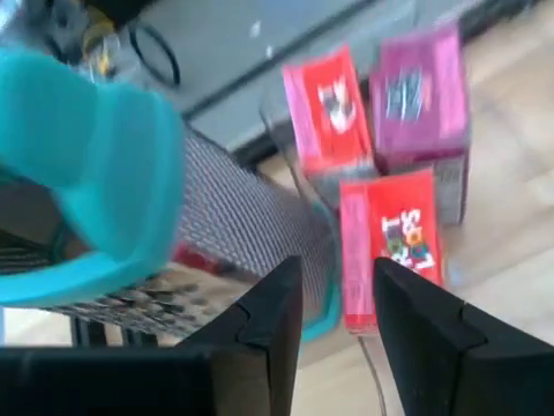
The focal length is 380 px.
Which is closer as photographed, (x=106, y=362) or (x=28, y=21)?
(x=106, y=362)

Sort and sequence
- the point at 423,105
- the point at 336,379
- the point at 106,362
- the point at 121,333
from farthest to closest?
the point at 121,333 > the point at 336,379 > the point at 423,105 > the point at 106,362

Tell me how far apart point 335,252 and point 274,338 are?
0.719ft

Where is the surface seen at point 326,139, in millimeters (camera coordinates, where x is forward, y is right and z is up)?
(195, 26, 36)

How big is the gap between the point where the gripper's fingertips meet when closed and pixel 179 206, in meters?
0.070

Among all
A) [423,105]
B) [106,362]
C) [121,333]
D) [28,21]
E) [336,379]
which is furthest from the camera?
[28,21]

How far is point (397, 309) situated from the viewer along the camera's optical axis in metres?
0.082

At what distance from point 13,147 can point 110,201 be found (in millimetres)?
29

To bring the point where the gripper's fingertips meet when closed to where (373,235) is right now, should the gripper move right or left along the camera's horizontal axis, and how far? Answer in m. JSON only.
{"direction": "right", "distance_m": 0.024}

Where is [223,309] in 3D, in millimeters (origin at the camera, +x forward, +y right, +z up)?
(199, -28, -53)

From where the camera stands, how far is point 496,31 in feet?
1.009

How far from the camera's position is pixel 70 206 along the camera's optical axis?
119mm

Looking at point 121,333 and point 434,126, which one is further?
point 121,333

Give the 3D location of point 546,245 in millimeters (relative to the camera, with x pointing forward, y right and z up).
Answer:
(239, 183, -26)

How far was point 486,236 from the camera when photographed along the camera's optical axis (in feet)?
0.841

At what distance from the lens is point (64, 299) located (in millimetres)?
149

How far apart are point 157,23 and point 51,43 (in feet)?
2.414

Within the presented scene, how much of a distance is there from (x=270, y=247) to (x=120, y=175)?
9.0 cm

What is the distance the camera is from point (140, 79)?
1860 mm

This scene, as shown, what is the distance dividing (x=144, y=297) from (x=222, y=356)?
0.143 meters

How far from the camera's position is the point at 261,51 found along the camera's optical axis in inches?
64.39

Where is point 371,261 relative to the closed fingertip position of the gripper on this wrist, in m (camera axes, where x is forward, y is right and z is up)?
(0.052, 0.023, -0.003)

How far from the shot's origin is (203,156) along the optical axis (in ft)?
0.551

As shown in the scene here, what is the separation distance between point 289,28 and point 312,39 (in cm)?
15.0

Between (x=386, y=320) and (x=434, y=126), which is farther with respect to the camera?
(x=434, y=126)

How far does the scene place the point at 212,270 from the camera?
0.546ft

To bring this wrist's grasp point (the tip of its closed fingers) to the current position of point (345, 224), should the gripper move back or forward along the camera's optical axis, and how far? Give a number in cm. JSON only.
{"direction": "forward", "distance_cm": 6.3}
